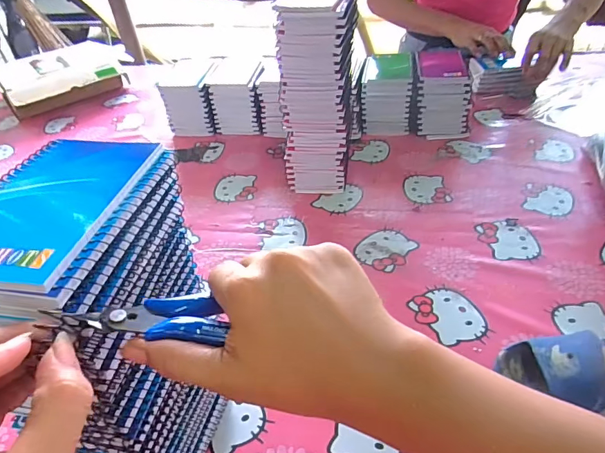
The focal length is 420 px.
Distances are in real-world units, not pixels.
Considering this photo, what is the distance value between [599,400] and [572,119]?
0.656m

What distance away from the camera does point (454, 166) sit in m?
0.746

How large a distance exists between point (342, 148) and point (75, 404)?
1.801 feet

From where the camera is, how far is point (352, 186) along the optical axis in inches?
28.48

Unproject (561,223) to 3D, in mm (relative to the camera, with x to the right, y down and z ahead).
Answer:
(373, -5, 611)

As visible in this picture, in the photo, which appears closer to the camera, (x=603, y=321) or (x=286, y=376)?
(x=286, y=376)

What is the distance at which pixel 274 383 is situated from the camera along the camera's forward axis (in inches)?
7.30

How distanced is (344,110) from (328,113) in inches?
0.99

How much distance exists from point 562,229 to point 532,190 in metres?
0.101

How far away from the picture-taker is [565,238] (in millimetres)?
583

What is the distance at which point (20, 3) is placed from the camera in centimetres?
168.2

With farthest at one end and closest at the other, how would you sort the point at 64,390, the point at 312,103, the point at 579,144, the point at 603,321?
the point at 579,144 → the point at 312,103 → the point at 603,321 → the point at 64,390

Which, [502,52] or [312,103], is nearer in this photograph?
[312,103]

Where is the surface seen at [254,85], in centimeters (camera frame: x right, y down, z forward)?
(-9.4, -27.3, 82.2)

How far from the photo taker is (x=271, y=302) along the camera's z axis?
184 millimetres

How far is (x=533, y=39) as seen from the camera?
855 mm

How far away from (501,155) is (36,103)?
1.007 m

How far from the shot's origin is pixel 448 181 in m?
0.713

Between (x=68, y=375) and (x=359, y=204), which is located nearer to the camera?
(x=68, y=375)

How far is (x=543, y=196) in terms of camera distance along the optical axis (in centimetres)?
66.5

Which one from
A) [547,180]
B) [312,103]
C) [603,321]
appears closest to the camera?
[603,321]

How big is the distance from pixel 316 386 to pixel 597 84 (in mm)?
1065

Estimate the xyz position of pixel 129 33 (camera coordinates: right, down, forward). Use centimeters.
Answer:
(-59.9, -67.0, 146.7)
